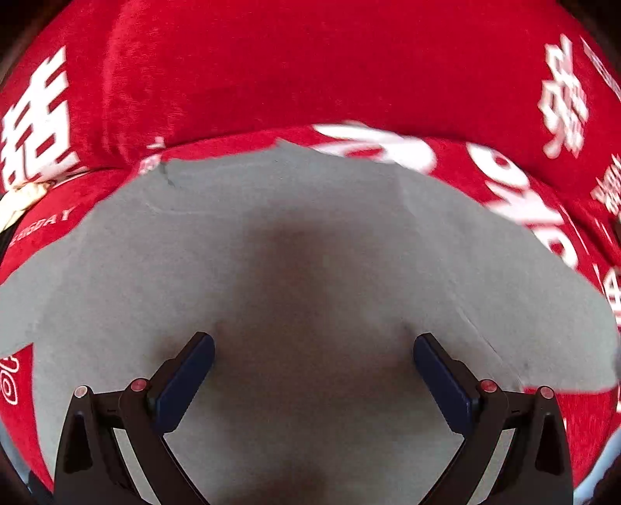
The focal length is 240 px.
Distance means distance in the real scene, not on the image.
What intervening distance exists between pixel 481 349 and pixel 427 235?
8.7 cm

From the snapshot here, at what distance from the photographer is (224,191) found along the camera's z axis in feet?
0.61

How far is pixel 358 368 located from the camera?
11.7cm

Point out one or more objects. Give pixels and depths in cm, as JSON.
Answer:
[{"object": "flat grey garment", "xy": [310, 241], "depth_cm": 15.7}]

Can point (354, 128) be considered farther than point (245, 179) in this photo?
Yes

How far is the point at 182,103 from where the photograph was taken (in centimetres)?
18.9

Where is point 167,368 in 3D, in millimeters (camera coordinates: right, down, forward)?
(-58, 42, 77)

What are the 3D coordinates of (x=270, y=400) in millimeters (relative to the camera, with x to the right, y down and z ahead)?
(-22, 71, 110)

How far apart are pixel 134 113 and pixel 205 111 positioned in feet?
0.33

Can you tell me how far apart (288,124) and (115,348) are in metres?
0.27

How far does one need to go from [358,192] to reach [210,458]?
204mm

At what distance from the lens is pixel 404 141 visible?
226 mm

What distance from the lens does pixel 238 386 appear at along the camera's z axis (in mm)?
113

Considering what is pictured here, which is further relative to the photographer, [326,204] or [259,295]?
[326,204]

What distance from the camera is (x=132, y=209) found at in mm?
183

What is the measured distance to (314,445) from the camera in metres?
0.10

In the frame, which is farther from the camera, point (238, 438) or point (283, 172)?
point (283, 172)

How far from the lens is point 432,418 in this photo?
100 millimetres
